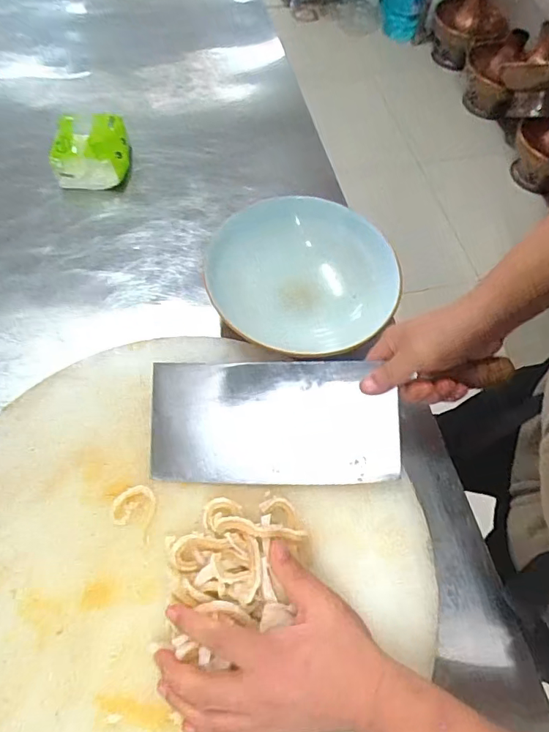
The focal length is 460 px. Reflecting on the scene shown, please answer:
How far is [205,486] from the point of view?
0.449 metres

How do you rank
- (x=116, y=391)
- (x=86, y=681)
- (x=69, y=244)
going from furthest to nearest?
(x=69, y=244) → (x=116, y=391) → (x=86, y=681)

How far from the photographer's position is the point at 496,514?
686 mm

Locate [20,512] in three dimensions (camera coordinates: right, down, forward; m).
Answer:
(-0.236, 0.136, 0.431)

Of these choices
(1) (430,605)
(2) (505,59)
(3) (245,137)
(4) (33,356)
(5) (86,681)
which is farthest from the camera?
(2) (505,59)

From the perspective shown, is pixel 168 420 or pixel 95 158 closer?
pixel 168 420

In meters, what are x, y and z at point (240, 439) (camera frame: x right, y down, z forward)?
(-0.033, 0.072, 0.455)

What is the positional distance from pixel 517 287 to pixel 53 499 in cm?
45.8

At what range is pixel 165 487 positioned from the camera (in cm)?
44.7

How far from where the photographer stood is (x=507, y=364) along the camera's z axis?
17.05 inches

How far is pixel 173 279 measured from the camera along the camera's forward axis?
1.988ft

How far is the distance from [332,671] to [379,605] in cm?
10.3

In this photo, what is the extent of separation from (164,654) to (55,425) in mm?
236

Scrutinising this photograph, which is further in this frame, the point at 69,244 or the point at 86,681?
the point at 69,244

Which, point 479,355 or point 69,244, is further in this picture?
point 69,244

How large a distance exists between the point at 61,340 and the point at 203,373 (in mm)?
217

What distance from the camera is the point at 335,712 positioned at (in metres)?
0.328

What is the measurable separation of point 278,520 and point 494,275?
292mm

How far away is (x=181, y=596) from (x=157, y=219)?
48.9 cm

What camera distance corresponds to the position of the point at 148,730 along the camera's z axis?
36.2cm

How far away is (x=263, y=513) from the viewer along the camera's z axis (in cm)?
43.2

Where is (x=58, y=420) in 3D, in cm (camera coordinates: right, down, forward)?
(-21.8, 5.5, 46.7)

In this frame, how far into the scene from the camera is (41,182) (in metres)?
0.684
